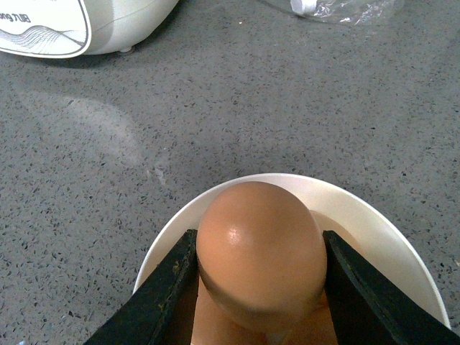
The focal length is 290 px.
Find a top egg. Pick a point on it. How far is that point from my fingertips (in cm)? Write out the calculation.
Where the fingertips would meet: at (253, 240), depth ≈ 10.0 cm
Top egg: at (261, 248), depth ≈ 7.8 cm
Forward = object depth − fingertip depth = 7.8 − 10.0 = -2.2 cm
Right of the fingertips ≈ 0.0 cm
Down from the fingertips ≈ -0.3 cm
Distance = √(forward² + right² + down²) = √((-2.2)² + 0.0² + (-0.3)²) = 2.2 cm
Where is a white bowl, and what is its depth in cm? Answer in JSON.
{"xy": [384, 246], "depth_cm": 12.4}
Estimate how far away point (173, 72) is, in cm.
26.3
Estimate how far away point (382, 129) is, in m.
0.212
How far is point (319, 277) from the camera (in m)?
0.081
